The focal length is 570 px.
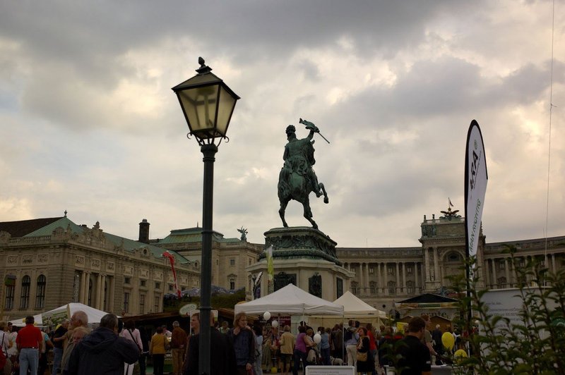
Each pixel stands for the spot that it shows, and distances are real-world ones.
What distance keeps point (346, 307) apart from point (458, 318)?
60.0 feet

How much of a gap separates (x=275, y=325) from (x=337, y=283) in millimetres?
7454

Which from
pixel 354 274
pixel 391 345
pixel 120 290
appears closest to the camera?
pixel 391 345

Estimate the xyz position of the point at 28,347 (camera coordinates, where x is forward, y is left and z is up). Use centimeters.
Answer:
(1405, 622, -394)

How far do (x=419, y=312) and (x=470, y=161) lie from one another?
60824 millimetres

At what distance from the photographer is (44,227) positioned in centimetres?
7500

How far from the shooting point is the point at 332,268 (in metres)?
25.7

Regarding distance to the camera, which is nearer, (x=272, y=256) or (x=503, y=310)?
(x=503, y=310)

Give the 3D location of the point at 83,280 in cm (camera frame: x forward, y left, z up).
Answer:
(7050, 2446, -1151)

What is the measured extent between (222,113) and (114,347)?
118 inches

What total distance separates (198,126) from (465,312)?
3.57m

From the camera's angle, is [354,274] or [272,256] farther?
[354,274]

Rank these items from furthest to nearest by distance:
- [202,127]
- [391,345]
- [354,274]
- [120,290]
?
[120,290] → [354,274] → [202,127] → [391,345]

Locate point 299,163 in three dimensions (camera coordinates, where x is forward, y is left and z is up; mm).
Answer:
(25688, -776, 1061)

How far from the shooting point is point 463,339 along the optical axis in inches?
236

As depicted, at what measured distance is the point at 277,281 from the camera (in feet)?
81.2

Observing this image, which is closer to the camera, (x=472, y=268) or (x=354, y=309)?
(x=472, y=268)

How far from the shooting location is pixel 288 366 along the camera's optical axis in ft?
68.7

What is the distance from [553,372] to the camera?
13.3ft

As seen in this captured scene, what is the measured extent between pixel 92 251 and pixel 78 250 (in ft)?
9.36

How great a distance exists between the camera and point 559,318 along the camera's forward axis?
5449mm

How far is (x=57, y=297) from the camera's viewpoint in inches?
2611

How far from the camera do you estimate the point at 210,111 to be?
262 inches
